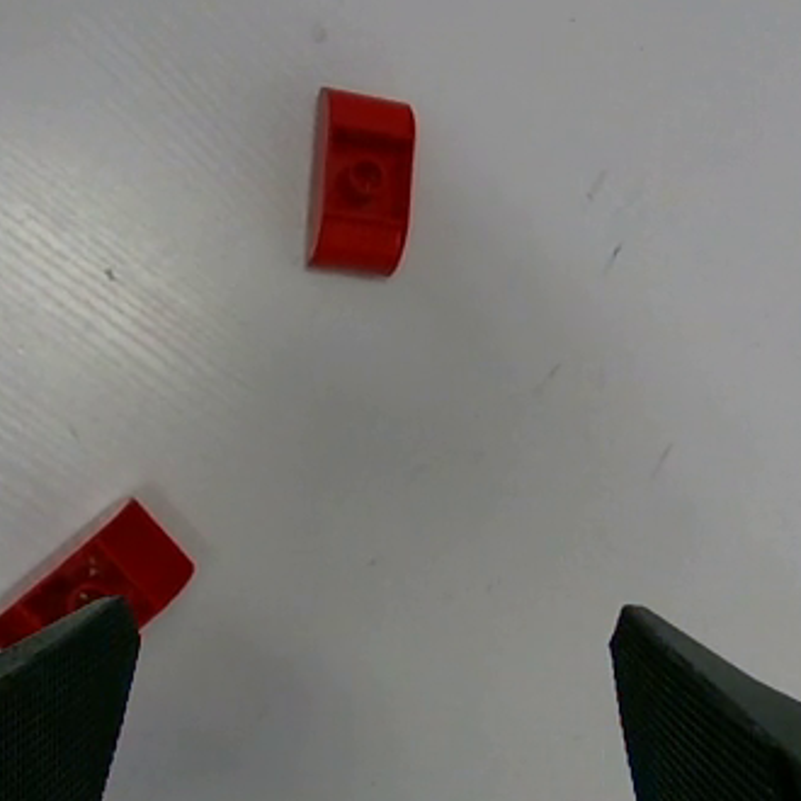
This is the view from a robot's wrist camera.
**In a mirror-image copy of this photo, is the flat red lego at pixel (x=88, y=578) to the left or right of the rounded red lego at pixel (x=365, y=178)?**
Right.

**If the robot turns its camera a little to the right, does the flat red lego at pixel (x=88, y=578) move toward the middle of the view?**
No.

